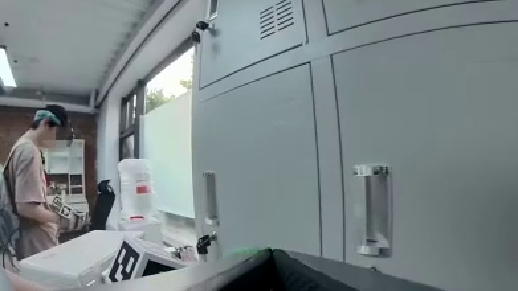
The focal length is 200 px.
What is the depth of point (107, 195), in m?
2.012
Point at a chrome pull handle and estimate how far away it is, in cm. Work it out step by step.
Location: (371, 209)
Edge pixels: (356, 210), (390, 209)
Apparent size = √((390 − 356)² + (210 − 209)²) = 34 px
Actual size ≈ 3.9 cm
Distance = focal length × actual size / apparent size = 200 × 3.9 / 34 = 22.9 cm
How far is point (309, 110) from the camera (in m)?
0.268
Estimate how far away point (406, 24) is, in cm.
19.3
